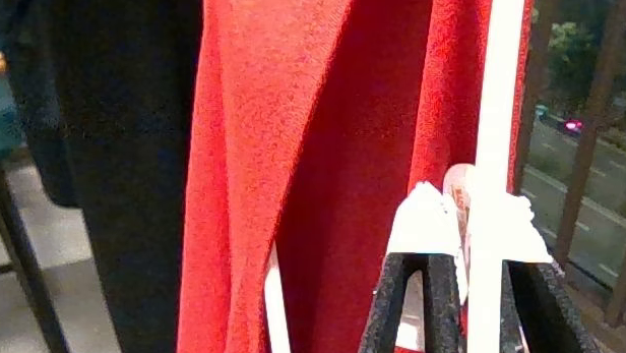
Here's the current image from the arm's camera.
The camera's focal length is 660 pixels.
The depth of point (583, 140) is 982 mm.
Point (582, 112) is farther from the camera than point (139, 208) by 461 mm.
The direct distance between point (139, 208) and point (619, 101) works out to 713 mm.
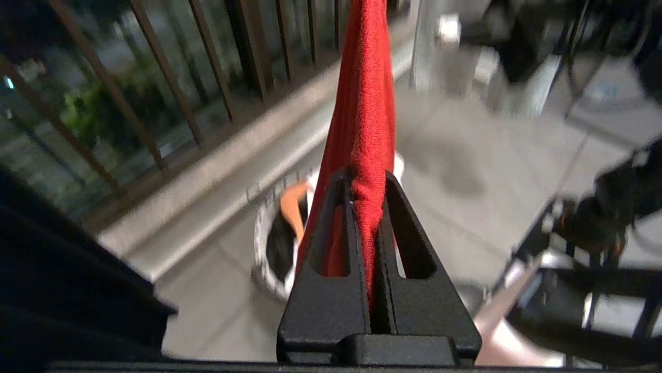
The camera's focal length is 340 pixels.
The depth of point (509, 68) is 352 mm.
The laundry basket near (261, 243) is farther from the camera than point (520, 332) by 500 mm.
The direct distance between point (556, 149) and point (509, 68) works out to 1296 mm.
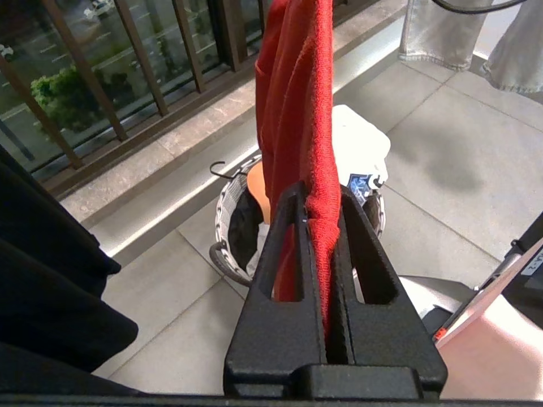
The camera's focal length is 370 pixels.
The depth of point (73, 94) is 873 mm.
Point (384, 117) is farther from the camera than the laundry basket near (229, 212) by 562 mm.
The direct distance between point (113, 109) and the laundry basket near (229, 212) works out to 397 mm.
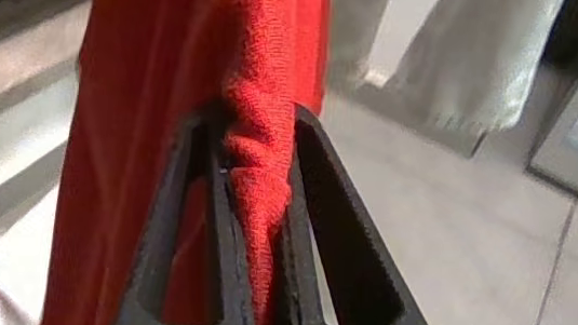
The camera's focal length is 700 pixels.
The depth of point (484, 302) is 1300 mm.
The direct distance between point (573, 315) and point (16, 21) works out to 1084 mm.
